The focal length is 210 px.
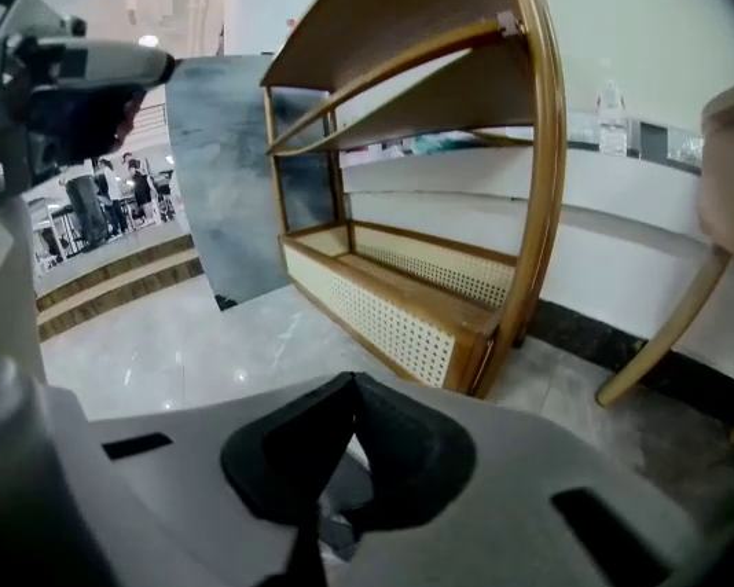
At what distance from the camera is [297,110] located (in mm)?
513

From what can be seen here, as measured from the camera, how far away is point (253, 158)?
505 millimetres

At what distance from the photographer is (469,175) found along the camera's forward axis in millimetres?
370

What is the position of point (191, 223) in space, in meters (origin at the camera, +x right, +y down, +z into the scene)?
(-0.515, -0.195, 0.465)

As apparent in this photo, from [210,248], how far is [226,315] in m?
0.229

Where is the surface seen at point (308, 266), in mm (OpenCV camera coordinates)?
(-145, -67, 496)

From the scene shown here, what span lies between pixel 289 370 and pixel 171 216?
1.570 m

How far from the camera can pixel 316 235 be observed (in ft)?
2.349

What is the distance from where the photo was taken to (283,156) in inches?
22.06

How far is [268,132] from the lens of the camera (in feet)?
1.583

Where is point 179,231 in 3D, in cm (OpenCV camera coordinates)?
(-136.8, -41.9, 112.5)

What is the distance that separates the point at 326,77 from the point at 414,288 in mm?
694

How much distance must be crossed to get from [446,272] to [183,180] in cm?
78.5

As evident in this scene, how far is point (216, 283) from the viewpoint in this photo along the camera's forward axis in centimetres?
58.1

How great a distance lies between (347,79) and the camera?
437 millimetres

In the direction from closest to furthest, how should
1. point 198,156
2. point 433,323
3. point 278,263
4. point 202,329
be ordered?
1. point 433,323
2. point 198,156
3. point 202,329
4. point 278,263

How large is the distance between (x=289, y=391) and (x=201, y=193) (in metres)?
0.663

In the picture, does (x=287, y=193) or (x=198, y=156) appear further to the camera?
(x=287, y=193)

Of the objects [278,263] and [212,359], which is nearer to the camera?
[212,359]

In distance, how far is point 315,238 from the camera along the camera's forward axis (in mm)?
719

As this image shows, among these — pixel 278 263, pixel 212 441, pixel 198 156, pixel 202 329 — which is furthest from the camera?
pixel 278 263

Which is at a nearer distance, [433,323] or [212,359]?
[433,323]

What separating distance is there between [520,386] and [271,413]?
42.1 centimetres
